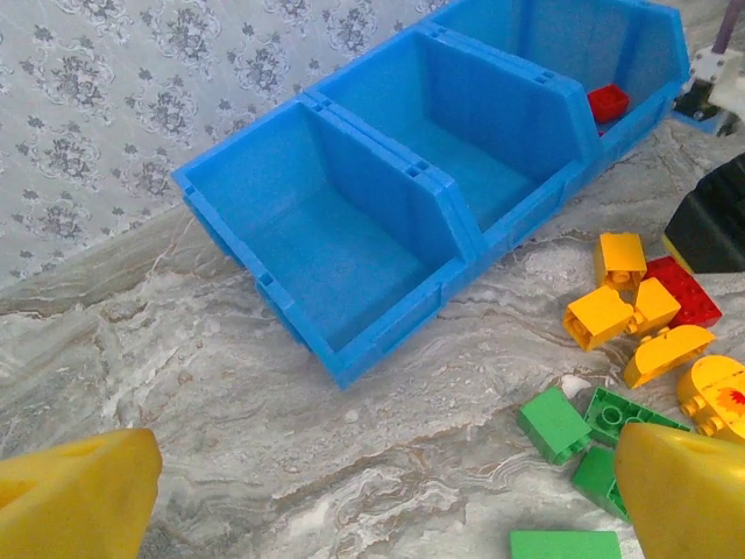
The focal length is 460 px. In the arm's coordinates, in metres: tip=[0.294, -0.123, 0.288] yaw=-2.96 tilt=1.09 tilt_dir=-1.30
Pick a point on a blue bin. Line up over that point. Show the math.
Blue bin: pixel (395, 328)
Spot straight below the gripper: below the picture
Gap right in the picture ~ -0.028 m
Gap up in the picture ~ 0.158 m
Picture right, in the arm's axes = (cos(yaw), sin(yaw)) = (cos(-2.96), sin(-2.96)) = (-0.984, -0.181)
Picture up, in the arm's axes = (-sin(yaw), cos(yaw)) = (0.181, -0.984)
Move = gap right * picture right + gap up * picture up = -0.028 * (-0.984, -0.181) + 0.158 * (0.181, -0.984) = (0.056, -0.150) m
Goal = tip + move = (0.294, -0.123) + (0.056, -0.150) = (0.350, -0.273) m
Length of the move = sqrt(0.056**2 + (-0.150)**2) = 0.160 m
Lined up before the move (within 0.02 m)? 0.160 >= 0.02, so no
